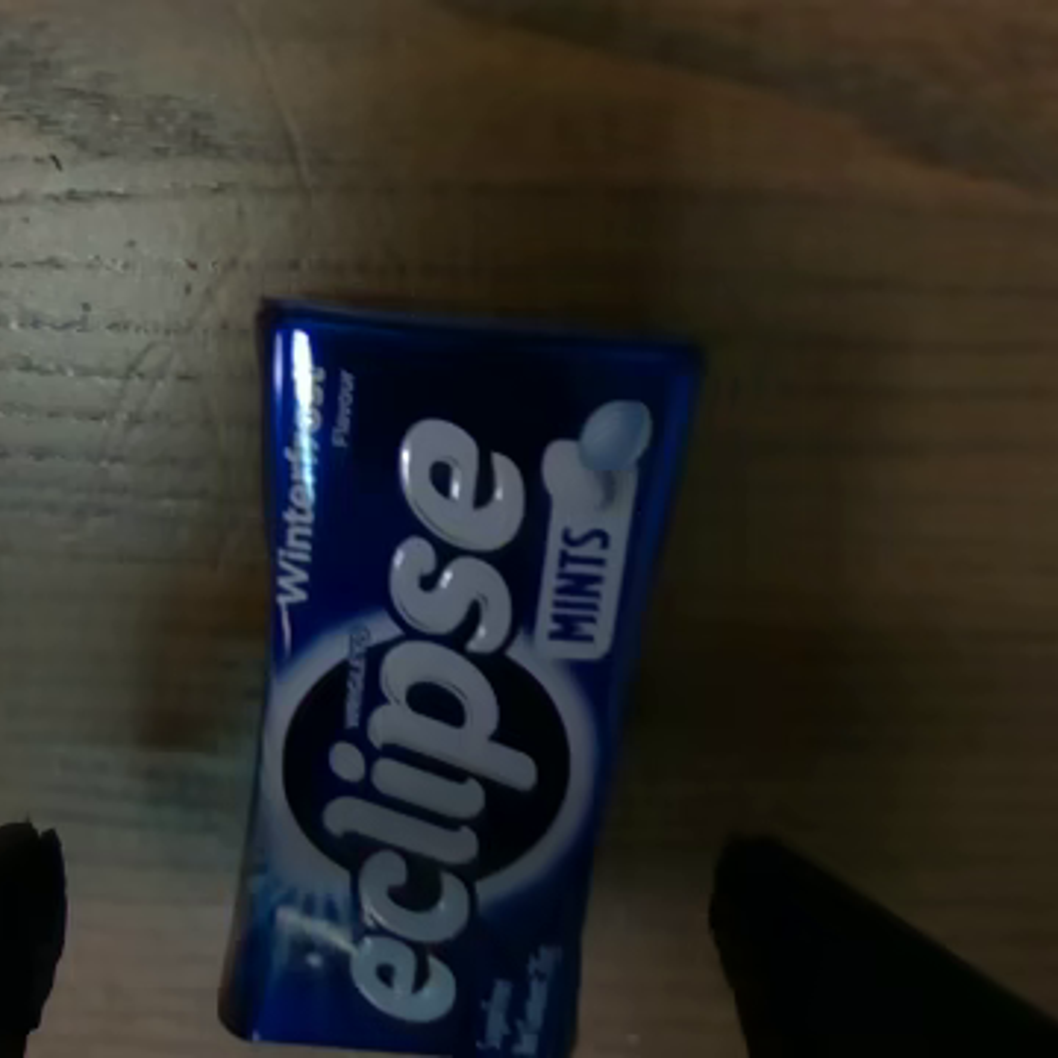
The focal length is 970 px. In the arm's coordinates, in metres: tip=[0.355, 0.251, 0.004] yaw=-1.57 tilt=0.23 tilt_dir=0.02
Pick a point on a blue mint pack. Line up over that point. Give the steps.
Blue mint pack: at (465, 721)
Going straight down, the gripper lands at: (403, 833)
Gap right in the image ≈ 0.006 m
Gap up in the image ≈ 0.018 m
Image right, in the arm's axes = (cos(yaw), sin(yaw)) = (cos(-1.57), sin(-1.57)) = (0.001, -1.000)
Image up, in the arm's axes = (-sin(yaw), cos(yaw)) = (1.000, 0.001)
Move = gap right · image right + gap up · image up = 0.006 · (0.001, -1.000) + 0.018 · (1.000, 0.001) = (0.018, -0.006) m
Goal = tip + move = (0.355, 0.251) + (0.018, -0.006) = (0.373, 0.245) m
Length of the move = √(0.018² + (-0.006)²) = 0.019 m
Lined up before the move (within 0.02 m)? 0.019 < 0.02, so yes
